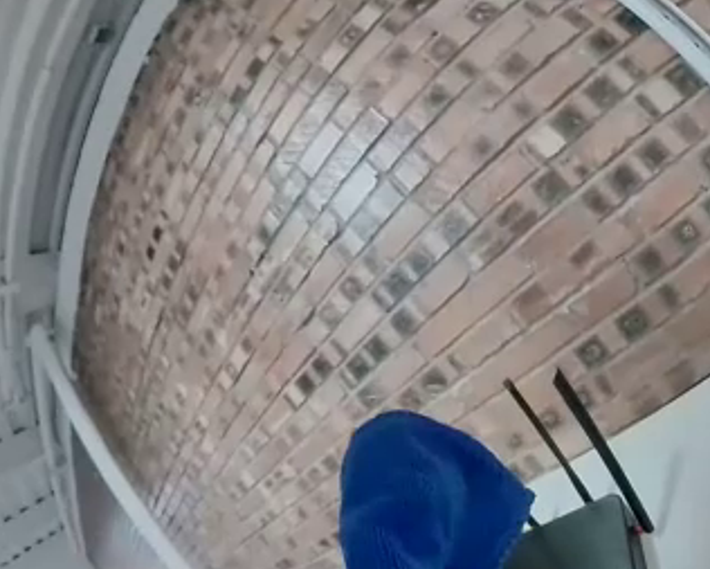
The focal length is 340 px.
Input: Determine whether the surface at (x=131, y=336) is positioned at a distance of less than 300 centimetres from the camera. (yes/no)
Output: Yes.
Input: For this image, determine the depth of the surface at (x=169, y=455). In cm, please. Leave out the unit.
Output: 124.8
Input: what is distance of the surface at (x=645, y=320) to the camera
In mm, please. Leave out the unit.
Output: 430
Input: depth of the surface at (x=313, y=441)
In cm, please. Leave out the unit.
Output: 80.3
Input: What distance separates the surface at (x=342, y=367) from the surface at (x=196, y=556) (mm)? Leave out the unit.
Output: 1563
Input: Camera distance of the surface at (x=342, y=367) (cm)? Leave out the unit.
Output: 74.0
